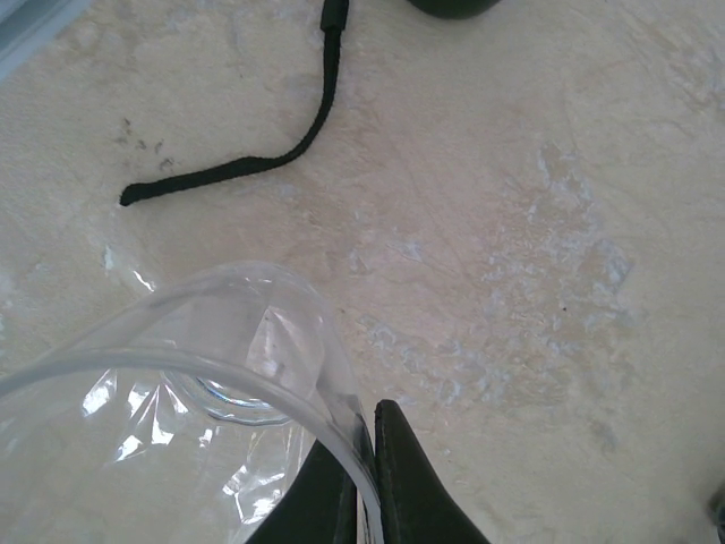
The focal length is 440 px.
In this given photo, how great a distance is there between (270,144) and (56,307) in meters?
0.10

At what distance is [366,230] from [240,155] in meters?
0.06

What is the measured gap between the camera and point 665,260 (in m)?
0.20

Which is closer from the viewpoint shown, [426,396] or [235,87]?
[235,87]

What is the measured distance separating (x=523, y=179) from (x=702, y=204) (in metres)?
0.09

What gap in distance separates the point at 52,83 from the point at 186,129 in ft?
0.16

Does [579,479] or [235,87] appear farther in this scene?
[579,479]

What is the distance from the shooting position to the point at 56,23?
15.5 centimetres

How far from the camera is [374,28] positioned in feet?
0.56

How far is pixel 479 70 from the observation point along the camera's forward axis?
0.591 ft

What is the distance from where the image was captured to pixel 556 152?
0.618ft

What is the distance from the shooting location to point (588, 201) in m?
0.19

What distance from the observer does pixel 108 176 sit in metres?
0.16

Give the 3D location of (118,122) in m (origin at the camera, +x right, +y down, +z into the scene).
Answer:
(-0.088, -0.053, 0.160)

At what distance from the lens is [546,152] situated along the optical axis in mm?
188

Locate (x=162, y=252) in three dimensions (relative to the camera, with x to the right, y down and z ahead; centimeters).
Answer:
(-7.4, -0.6, 16.6)
